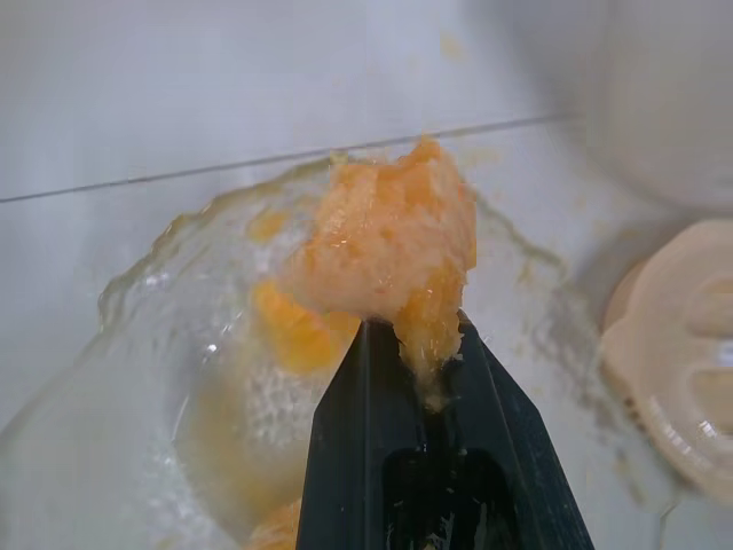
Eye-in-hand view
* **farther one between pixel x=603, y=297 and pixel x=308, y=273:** pixel x=603, y=297
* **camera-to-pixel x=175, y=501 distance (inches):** 7
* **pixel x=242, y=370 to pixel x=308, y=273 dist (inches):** 5
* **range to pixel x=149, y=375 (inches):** 7
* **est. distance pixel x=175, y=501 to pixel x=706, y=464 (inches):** 9
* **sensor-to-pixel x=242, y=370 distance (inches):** 7
